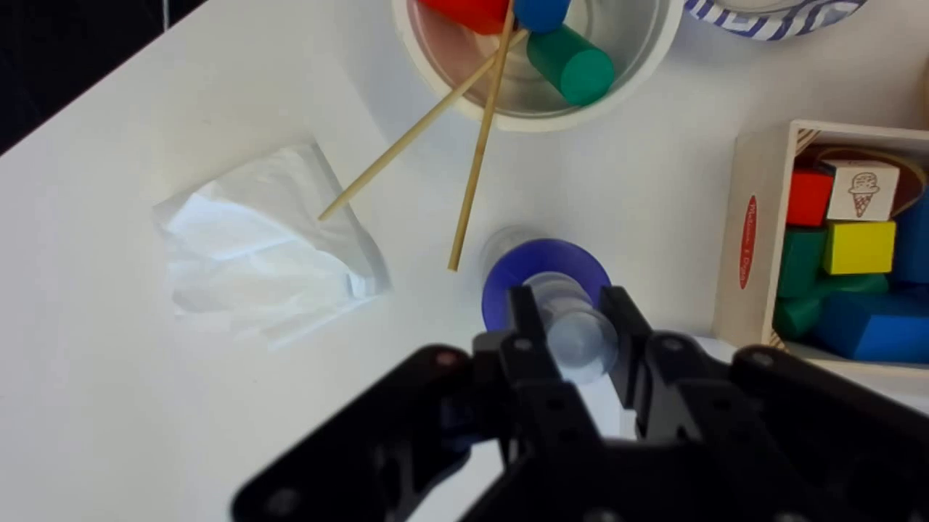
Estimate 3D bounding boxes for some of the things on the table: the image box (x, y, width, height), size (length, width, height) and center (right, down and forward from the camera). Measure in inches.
white napkin: [155, 145, 233, 202]; [5.4, 4.5, 1.2]; [-5.3, 0.0, 13.9] in

